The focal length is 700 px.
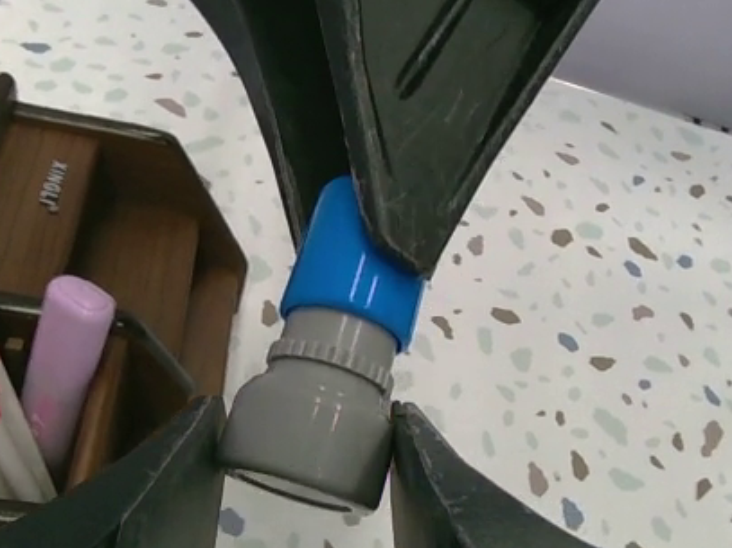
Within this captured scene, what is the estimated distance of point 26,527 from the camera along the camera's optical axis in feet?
0.26

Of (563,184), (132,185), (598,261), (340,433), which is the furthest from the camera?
(563,184)

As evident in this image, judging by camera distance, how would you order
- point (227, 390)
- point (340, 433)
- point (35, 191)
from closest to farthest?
point (340, 433)
point (35, 191)
point (227, 390)

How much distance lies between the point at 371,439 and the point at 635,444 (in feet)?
1.19

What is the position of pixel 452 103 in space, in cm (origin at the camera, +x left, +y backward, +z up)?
(-1.8, -14.8, 3.5)

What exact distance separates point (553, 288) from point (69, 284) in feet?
1.18

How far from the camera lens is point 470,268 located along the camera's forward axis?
0.50m

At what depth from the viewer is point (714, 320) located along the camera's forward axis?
522 millimetres

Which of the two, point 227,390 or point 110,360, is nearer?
point 110,360

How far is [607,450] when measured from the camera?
1.417 ft

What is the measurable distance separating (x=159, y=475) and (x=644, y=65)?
2.338 feet

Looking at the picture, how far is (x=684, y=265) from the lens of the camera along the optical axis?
0.55 m

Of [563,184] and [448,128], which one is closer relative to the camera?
[448,128]

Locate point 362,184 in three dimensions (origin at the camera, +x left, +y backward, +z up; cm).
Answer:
(0.1, -13.6, 1.7)

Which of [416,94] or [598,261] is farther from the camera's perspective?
[598,261]

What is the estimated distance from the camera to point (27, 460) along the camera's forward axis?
24.9 centimetres

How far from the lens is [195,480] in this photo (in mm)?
114

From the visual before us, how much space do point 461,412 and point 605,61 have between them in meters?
0.44

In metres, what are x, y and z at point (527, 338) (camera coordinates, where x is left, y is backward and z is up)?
(-0.108, -0.470, -0.044)

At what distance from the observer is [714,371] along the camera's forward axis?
0.49 m

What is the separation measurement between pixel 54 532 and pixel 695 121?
2.548ft

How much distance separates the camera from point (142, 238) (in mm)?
339

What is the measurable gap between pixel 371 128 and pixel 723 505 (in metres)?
0.40
